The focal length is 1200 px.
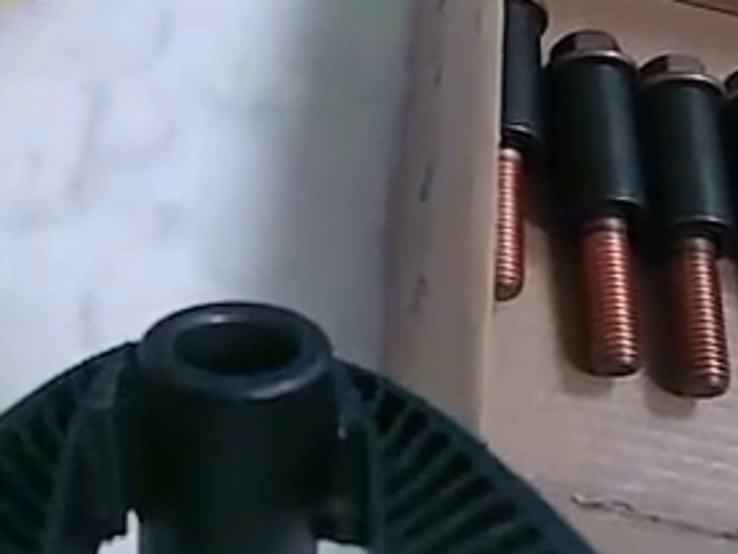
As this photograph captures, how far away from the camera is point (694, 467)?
234 mm

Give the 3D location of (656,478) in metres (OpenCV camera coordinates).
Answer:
(0.053, 0.037, 0.231)

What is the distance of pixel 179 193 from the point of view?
0.24 meters

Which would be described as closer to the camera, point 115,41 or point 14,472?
point 14,472

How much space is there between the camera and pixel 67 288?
22.1cm

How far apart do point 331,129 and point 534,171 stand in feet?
0.14

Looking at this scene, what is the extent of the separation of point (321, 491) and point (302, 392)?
13 millimetres

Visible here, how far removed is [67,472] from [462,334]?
0.270 feet

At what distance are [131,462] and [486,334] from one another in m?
0.07

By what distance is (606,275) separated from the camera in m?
0.23

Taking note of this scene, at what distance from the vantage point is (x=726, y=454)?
23.7 cm

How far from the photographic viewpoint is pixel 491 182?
0.623 ft

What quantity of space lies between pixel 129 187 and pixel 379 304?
0.06m

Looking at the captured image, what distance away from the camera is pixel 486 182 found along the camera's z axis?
0.19m

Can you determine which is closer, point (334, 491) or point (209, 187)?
point (334, 491)

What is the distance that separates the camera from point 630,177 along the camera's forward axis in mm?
238

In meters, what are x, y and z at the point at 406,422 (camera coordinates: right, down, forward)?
(0.004, 0.014, 0.120)

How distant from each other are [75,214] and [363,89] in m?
0.07

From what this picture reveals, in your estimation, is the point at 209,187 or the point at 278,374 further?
the point at 209,187

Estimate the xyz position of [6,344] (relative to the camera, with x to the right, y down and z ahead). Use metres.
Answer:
(-0.065, 0.012, 0.213)

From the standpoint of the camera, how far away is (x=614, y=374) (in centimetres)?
23.5
